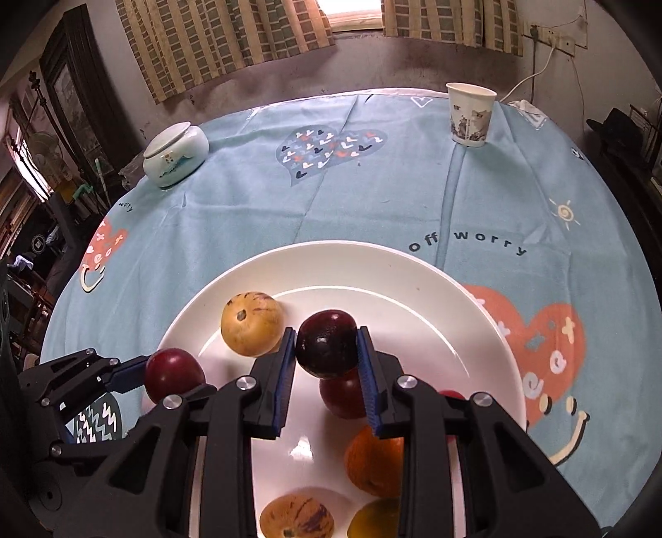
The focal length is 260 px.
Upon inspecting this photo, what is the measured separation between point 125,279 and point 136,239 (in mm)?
81

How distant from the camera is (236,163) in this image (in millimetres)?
367

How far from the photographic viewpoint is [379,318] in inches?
6.75

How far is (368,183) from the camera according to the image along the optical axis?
271 mm

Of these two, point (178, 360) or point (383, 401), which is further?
point (178, 360)

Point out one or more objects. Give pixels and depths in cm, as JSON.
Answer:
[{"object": "dark plum", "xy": [327, 348], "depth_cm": 10.5}, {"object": "plate", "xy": [414, 282], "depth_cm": 16.3}]

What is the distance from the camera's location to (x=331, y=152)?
1.055 ft

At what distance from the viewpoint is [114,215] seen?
376 millimetres

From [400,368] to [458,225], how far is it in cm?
17.6

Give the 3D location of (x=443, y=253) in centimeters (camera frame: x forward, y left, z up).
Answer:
(20.0, -9.8, 1.5)

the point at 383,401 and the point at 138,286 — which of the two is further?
the point at 138,286

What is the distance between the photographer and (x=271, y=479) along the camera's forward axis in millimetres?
123

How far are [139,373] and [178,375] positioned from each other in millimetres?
37

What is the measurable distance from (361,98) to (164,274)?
0.45m

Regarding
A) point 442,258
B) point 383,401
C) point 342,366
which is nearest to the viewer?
point 383,401

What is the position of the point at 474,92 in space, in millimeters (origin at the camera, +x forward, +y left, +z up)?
(223, -187, 226)

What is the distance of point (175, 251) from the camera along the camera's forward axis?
27.4 centimetres

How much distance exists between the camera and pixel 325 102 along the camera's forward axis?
435 mm
